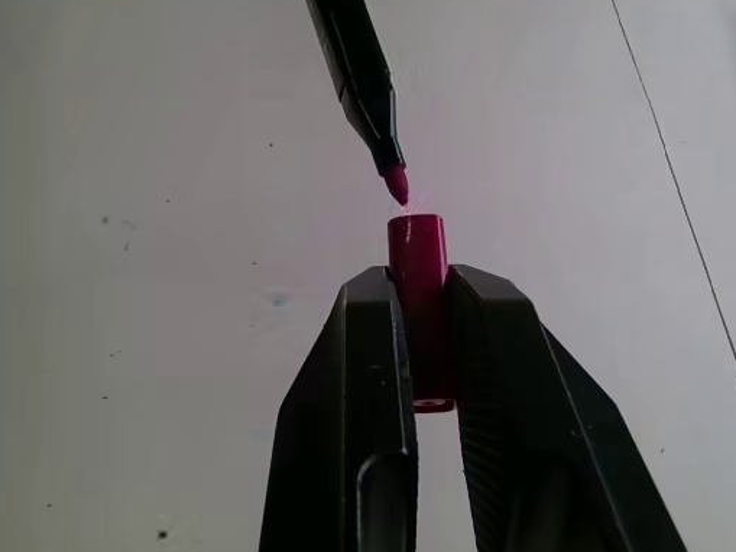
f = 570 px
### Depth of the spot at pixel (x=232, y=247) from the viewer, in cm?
~17.2 centimeters.

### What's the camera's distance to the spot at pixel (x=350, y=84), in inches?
~4.6 inches.

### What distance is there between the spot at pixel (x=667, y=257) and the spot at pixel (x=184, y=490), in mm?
~219 millimeters.

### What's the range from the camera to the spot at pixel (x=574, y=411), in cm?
~6.7 centimeters.

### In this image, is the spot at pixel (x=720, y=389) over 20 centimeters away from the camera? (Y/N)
Y.

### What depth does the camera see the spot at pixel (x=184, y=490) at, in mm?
~142 millimeters.

